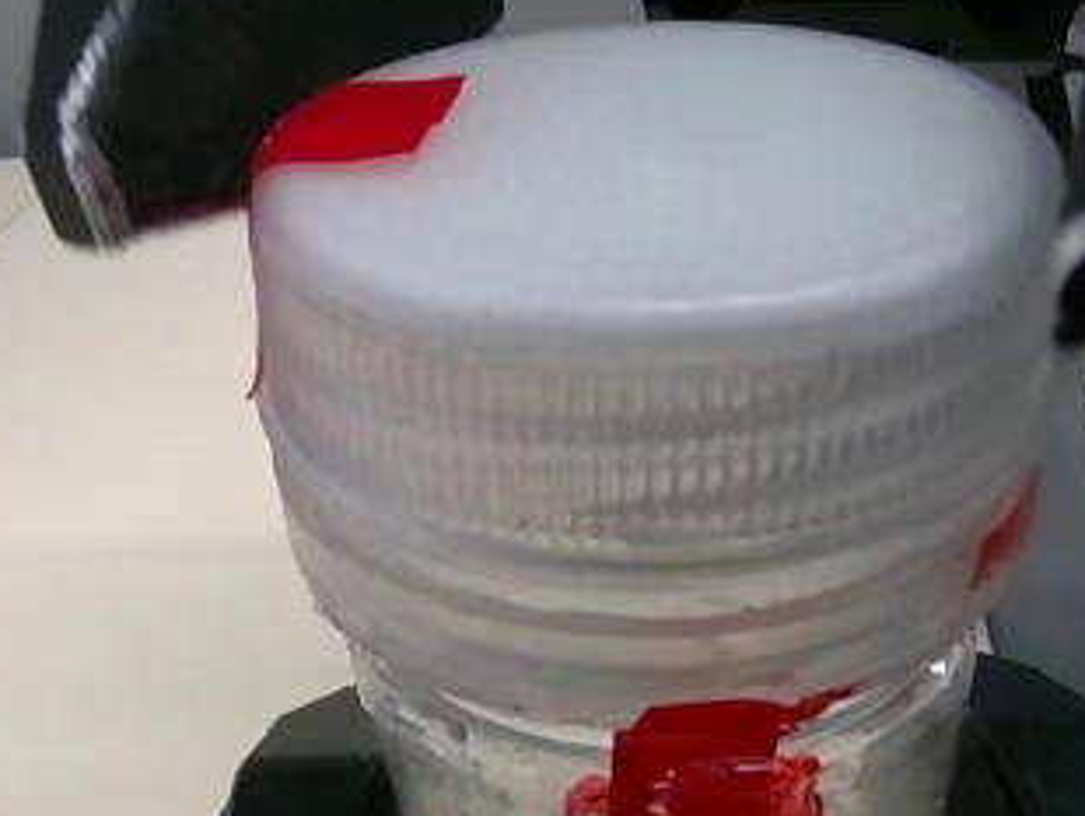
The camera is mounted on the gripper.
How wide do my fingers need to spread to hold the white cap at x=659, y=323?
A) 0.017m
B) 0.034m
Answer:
B)
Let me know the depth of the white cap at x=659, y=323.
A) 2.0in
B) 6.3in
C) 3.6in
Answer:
A)
